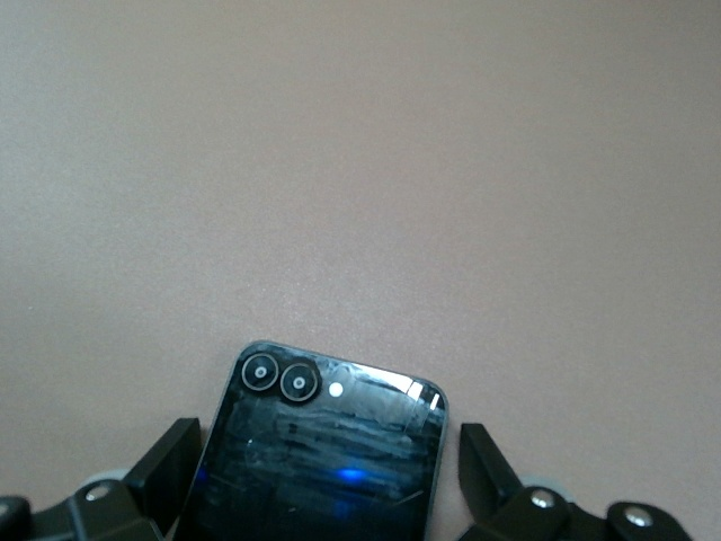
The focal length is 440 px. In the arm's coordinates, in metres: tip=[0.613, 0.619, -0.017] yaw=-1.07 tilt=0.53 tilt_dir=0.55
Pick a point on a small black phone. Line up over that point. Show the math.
Small black phone: at (321, 450)
Spot straight below the gripper: (334, 431)
Error right in the picture: about -0.002 m
Error up in the picture: about -0.007 m
Picture right, in the arm's axes = (cos(yaw), sin(yaw)) = (cos(-1.07), sin(-1.07)) = (0.480, -0.877)
Picture up, in the arm's axes = (-sin(yaw), cos(yaw)) = (0.877, 0.480)
Move = error right * picture right + error up * picture up = -0.002 * (0.480, -0.877) + (-0.007) * (0.877, 0.480) = (-0.007, -0.002) m
New position = tip + move = (0.613, 0.619) + (-0.007, -0.002) = (0.606, 0.617) m
Distance to move = sqrt((-0.007)^2 + (-0.002)^2) = 0.007 m
Already lined up (within 0.02 m)? 0.007 < 0.02, so yes
